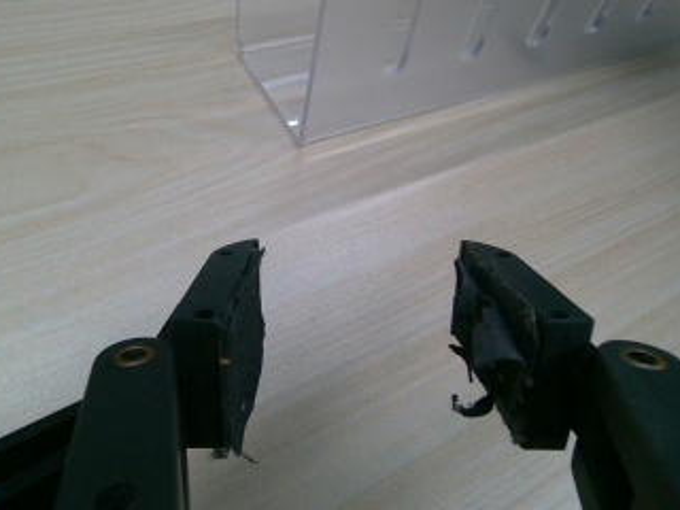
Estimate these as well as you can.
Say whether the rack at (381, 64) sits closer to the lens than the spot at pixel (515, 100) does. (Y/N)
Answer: Y
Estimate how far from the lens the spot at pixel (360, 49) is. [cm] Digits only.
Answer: 15.9
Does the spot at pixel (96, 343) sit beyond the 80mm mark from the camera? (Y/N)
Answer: Y
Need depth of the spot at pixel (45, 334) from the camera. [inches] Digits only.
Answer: 5.2
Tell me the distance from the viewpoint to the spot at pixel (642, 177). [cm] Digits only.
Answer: 22.1
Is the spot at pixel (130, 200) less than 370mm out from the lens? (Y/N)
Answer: Y
